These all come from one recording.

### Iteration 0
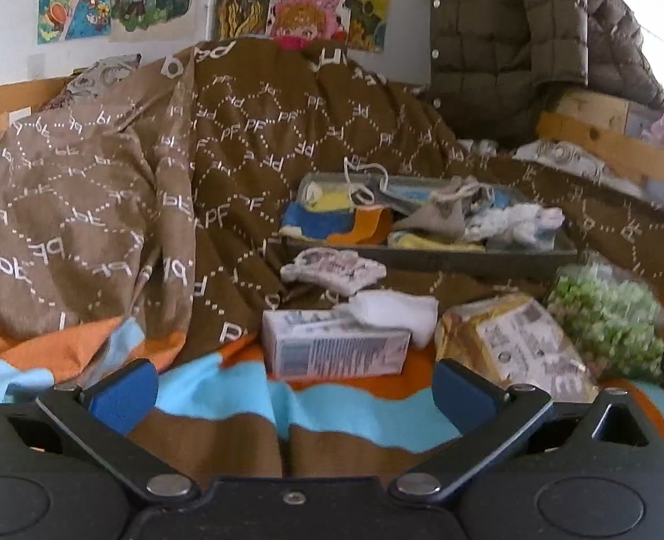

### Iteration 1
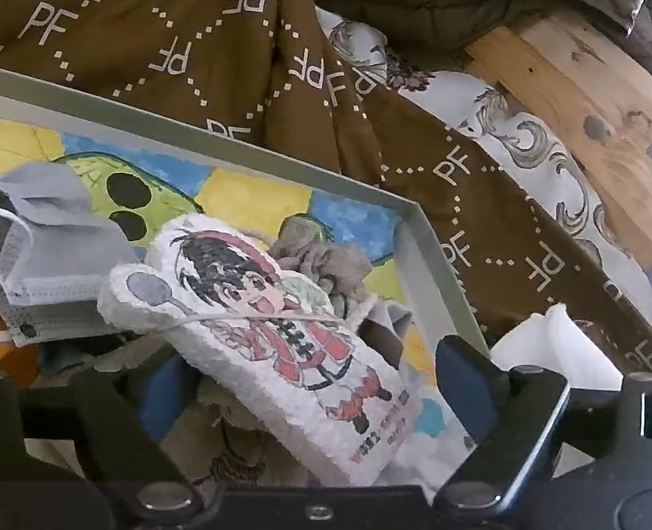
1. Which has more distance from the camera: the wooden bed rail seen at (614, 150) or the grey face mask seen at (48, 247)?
the wooden bed rail
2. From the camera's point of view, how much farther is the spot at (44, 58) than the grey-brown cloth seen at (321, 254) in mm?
52 millimeters
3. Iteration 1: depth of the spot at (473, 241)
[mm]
387 millimeters
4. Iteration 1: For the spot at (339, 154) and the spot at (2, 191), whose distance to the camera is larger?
the spot at (339, 154)
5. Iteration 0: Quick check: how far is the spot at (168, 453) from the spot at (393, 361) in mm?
198 millimeters
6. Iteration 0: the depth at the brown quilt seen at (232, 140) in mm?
617 millimeters
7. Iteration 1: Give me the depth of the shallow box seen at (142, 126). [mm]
276 millimeters
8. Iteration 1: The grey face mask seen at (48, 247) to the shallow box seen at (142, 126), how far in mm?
142 millimeters
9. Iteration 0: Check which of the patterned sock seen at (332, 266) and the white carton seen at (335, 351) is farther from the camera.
the patterned sock
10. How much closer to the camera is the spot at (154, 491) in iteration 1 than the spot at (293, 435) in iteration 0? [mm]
174 millimeters
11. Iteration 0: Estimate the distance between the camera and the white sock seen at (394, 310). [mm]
336 millimeters
